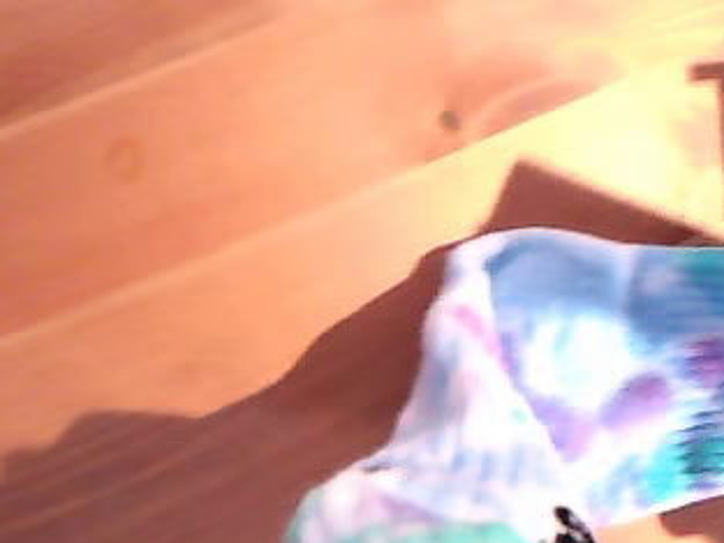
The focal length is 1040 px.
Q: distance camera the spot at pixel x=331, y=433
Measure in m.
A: It's roughly 0.281 meters from the lens.
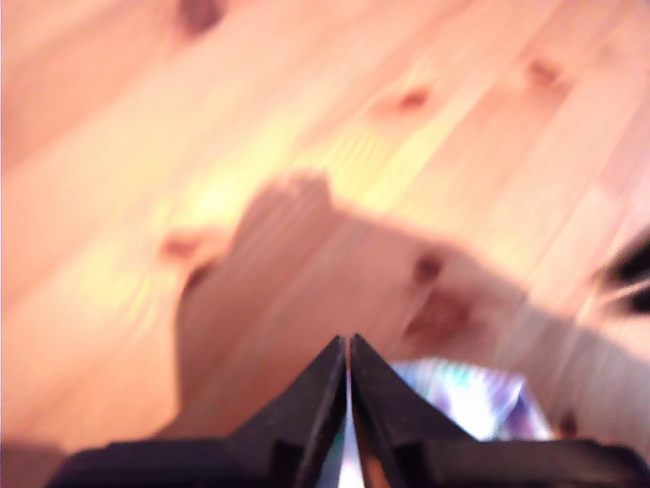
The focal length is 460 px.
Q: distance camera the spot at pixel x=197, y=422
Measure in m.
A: It's roughly 0.197 meters from the lens.
